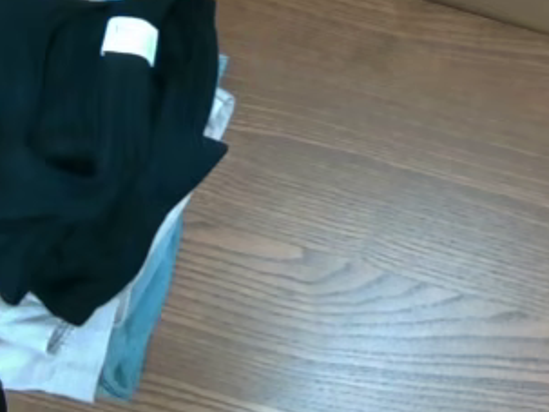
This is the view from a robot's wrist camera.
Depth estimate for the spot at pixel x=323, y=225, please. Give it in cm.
48.1 cm

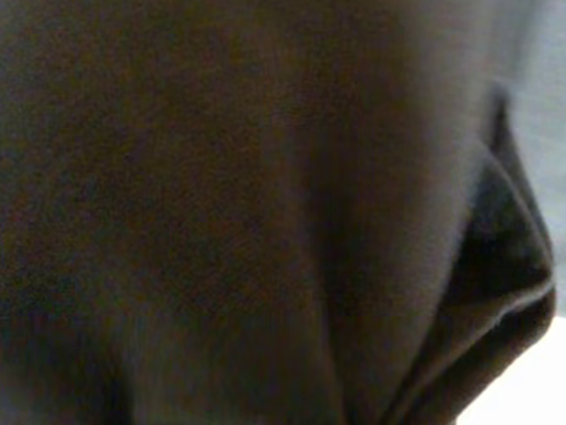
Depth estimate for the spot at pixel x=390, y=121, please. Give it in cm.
16.4 cm

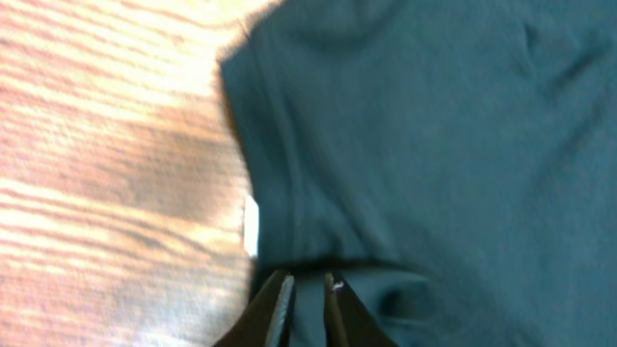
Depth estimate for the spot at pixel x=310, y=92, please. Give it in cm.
16.7 cm

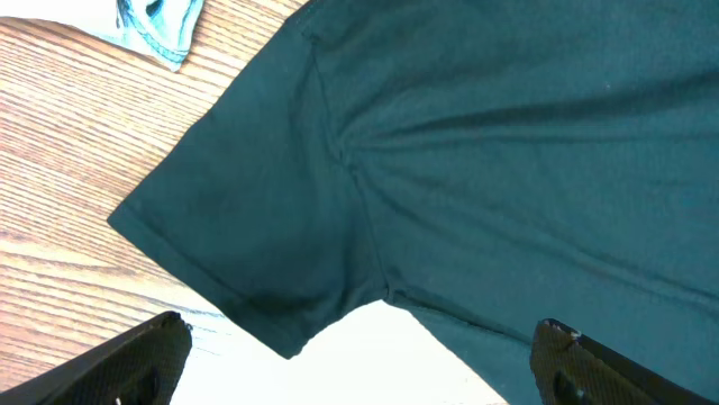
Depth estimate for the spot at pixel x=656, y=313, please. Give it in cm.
29.1 cm

